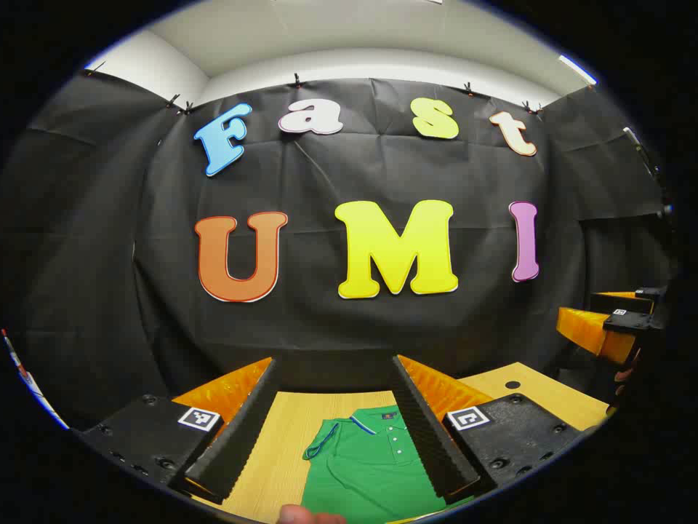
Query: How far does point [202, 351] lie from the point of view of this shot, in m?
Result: 0.568 m
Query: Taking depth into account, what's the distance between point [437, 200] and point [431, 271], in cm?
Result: 23.2 cm
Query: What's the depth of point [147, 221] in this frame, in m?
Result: 0.548 m
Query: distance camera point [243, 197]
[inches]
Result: 24.5 in
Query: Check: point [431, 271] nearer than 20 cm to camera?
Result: no
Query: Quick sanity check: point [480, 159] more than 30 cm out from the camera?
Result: yes
